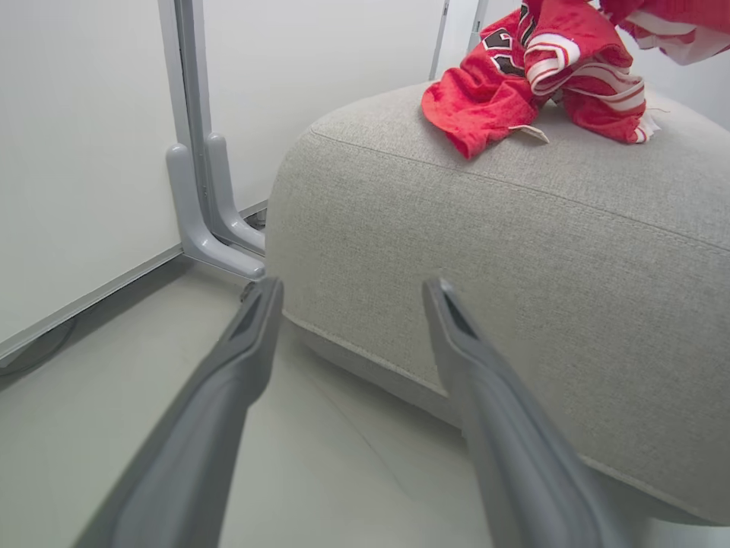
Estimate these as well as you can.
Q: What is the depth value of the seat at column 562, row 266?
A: About 28.1 centimetres.
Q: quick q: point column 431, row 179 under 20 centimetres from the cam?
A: No.
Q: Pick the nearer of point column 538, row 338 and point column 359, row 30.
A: Point column 538, row 338.
